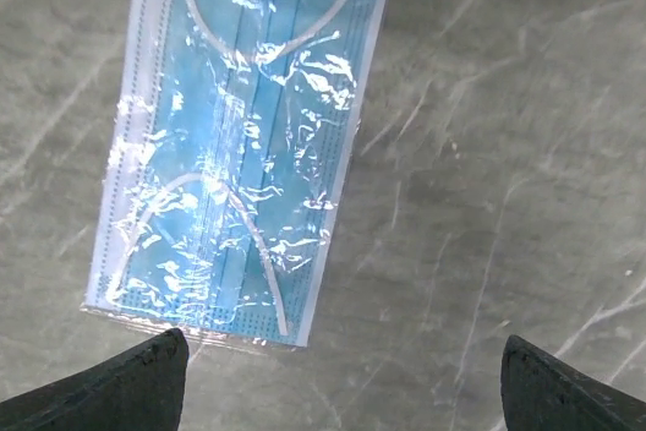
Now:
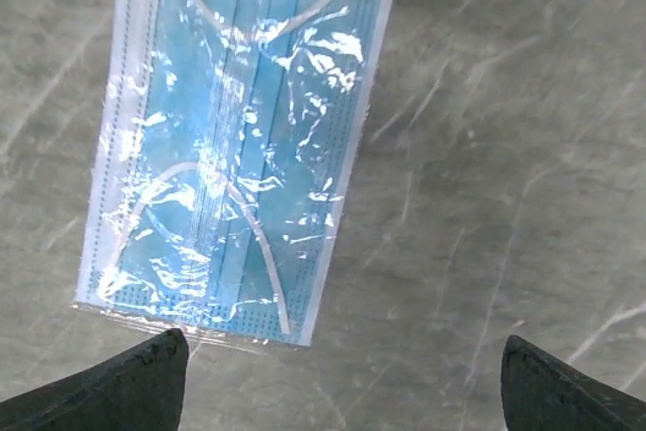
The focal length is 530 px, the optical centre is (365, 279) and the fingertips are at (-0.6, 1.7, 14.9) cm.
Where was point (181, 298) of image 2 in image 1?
[185, 301]
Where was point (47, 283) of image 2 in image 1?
[57, 288]
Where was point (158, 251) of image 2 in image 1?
[164, 257]
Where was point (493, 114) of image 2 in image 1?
[474, 127]
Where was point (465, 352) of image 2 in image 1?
[454, 351]
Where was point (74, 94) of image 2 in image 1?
[87, 112]
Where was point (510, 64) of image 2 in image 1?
[489, 82]
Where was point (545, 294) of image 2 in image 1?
[528, 295]
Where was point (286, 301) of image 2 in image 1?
[284, 303]
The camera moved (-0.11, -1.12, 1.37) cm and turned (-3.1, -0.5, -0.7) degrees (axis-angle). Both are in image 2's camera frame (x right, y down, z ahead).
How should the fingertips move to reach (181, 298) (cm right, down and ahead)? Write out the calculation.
In image 1: (185, 301)
Lens distortion: small
Corrected for the turn = (185, 301) rotated by (3.1, 0.5, 0.7) degrees = (190, 270)
Shift in y = 270 - 298 = -28 px
Pixels from centre = 270 - 279 = -9 px
Depth = (focal length * move down - pixels from centre * move ahead) / shift = (530 * (-1.12) - (-9) * 1.37) / (-28) = (-593.6 - (-12.33)) / (-28) = -581.27 / (-28) = 20.8 cm
Right of the camera = (x - centre x) * depth / focal length = (181 - 365) * 20.8 / 530 = -7.2 cm
Down from the camera = (y - centre y) * depth / focal length = (298 - 279) * 20.8 / 530 = 0.7 cm
From the fingertips = (right, down, depth) - fingertips = (-7.2, 0.7, 20.8) - (-0.6, 1.7, 14.9) = (-6.6, -1.0, 5.9) cm
Between the fingers? no
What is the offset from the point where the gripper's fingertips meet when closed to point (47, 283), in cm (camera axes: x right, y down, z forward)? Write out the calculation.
In image 1: (57, 288)
Lens distortion: small
Corrected for the turn = (57, 288) rotated by (3.1, 0.5, 0.7) degrees = (63, 256)
Shift in y = 256 - 283 = -27 px
Pixels from centre = 256 - 279 = -23 px
Depth = (focal length * move down - pixels from centre * move ahead) / shift = (530 * (-1.12) - (-23) * 1.37) / (-27) = (-593.6 - (-31.51)) / (-27) = -562.09 / (-27) = 20.8 cm
Right of the camera = (x - centre x) * depth / focal length = (47 - 365) * 20.8 / 530 = -12.5 cm
Down from the camera = (y - centre y) * depth / focal length = (283 - 279) * 20.8 / 530 = 0.2 cm
From the fingertips = (right, down, depth) - fingertips = (-12.5, 0.2, 20.8) - (-0.6, 1.7, 14.9) = (-11.9, -1.5, 5.9) cm
Between the fingers? no
